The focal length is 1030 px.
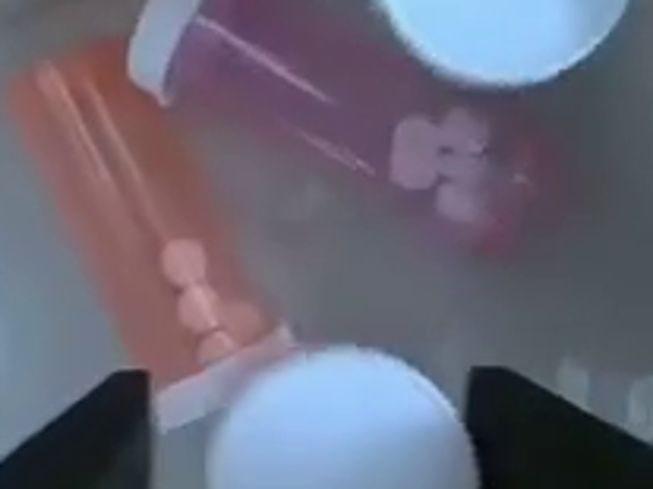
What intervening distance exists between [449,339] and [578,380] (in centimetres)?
2.2

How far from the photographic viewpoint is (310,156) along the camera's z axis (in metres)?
0.17

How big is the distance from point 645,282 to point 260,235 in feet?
0.20

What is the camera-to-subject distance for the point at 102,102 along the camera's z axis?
0.16 meters

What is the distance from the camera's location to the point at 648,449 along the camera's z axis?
0.283 ft

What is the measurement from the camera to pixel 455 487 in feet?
0.33

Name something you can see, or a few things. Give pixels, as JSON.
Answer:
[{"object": "reddish bottle", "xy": [370, 137]}, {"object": "orange bottle", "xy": [118, 228]}]

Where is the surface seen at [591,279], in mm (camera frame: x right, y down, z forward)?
(42, 5, 169)

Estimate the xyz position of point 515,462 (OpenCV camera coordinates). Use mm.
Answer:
(16, 19, 91)

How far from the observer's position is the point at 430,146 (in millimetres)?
160

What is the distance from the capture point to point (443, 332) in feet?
0.57

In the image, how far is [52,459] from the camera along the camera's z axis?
0.262 ft

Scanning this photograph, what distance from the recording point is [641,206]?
16.5cm
